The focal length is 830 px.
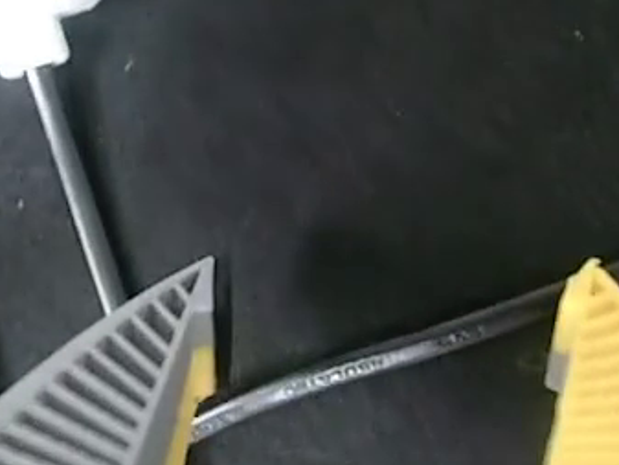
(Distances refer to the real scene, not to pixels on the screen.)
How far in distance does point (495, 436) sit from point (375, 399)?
18 mm

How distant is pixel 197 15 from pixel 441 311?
5.9 cm

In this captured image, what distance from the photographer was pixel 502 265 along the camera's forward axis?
0.407 ft

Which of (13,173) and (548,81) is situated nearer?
(548,81)

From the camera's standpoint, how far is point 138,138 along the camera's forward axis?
0.442 ft

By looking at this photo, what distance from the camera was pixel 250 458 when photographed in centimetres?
13.7

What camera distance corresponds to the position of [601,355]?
106 millimetres

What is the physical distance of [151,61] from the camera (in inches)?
5.21

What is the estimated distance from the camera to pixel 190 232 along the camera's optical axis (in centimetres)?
13.5

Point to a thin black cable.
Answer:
(432, 342)

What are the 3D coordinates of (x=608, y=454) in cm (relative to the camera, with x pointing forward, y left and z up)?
(9.2, -3.1, -2.3)

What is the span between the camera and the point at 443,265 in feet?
0.41

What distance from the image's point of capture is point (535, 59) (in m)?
0.12

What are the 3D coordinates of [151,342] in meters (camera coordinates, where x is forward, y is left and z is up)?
(0.109, 0.021, -0.014)

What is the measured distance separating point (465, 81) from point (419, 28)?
10 mm

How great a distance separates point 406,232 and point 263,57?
0.114 feet
